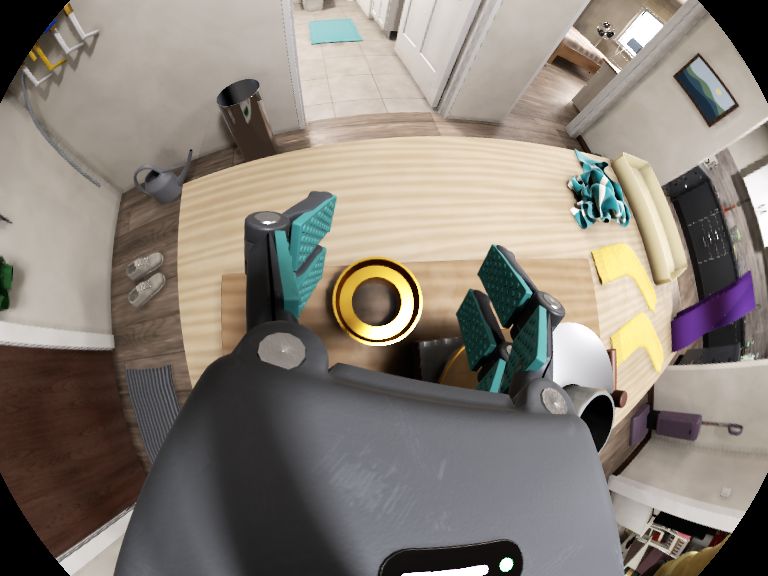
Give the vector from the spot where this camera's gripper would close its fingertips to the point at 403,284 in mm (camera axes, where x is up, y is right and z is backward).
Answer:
(-5, 15, -198)

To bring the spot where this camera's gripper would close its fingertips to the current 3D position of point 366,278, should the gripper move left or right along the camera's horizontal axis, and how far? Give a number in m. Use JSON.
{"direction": "left", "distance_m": 0.032}

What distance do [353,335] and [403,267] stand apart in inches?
4.04

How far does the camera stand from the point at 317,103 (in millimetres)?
1317

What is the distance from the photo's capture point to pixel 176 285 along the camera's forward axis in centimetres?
101.0

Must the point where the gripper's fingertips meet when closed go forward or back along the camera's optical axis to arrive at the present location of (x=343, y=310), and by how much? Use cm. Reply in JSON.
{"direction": "forward", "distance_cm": 18.2}

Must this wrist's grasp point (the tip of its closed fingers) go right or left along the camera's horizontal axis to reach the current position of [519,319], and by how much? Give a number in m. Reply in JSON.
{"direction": "right", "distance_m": 0.046}

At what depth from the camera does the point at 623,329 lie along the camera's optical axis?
0.43 m

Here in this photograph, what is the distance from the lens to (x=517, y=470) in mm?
28

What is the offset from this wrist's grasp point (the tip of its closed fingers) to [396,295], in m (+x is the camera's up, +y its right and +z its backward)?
(-0.019, 0.007, -0.219)

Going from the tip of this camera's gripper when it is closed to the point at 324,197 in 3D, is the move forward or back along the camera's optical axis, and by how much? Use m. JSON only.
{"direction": "back", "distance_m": 0.018}

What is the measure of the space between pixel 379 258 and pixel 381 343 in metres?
0.10

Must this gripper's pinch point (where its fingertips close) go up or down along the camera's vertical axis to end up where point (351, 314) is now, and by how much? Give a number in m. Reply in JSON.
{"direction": "down", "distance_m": 0.041}

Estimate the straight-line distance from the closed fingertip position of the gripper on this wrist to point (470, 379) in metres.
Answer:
0.12

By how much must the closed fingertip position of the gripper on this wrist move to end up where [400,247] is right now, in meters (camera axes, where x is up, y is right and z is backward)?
(0.052, 0.015, -0.257)

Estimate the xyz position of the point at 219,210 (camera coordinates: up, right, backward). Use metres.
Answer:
(0.131, -0.277, -0.358)

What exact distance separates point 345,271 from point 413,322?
0.336ft

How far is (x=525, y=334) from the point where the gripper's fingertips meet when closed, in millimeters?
68

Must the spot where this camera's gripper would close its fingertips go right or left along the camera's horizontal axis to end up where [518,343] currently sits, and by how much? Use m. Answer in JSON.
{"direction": "right", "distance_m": 0.039}

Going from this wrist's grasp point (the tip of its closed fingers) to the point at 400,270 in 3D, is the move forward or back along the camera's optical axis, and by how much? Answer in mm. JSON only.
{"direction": "forward", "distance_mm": 194}
